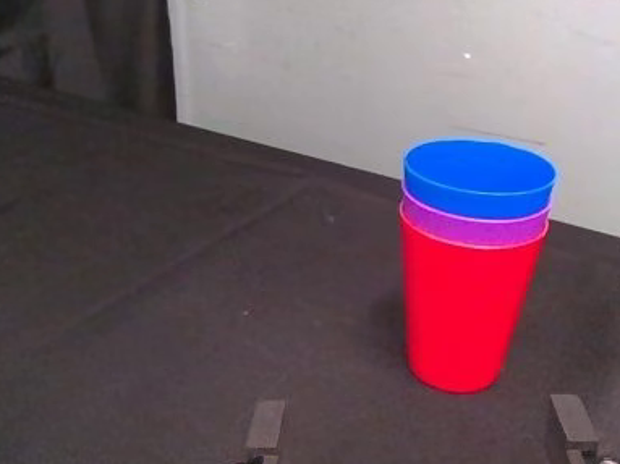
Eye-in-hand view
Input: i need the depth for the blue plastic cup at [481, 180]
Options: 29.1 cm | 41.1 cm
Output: 29.1 cm
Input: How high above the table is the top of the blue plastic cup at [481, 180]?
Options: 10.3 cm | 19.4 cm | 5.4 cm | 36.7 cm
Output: 10.3 cm
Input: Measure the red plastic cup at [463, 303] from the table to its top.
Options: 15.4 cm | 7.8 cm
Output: 7.8 cm
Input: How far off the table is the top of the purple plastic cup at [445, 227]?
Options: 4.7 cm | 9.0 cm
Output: 9.0 cm
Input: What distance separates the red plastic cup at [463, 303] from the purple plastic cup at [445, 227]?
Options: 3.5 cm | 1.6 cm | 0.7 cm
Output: 3.5 cm
